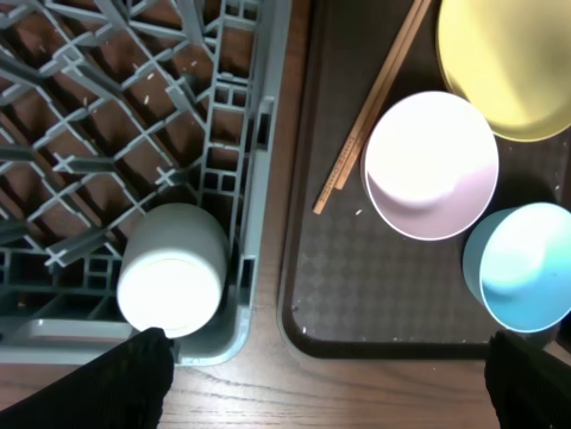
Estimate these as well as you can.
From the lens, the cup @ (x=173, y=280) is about 23 centimeters away.
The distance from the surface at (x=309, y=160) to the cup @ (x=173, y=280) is 16 centimeters.
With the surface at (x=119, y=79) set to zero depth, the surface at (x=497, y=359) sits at -22 centimeters.
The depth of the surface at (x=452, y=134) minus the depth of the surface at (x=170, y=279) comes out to 10 centimeters.
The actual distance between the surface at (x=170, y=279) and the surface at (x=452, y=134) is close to 26 centimeters.
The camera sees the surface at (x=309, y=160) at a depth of 33 centimeters.
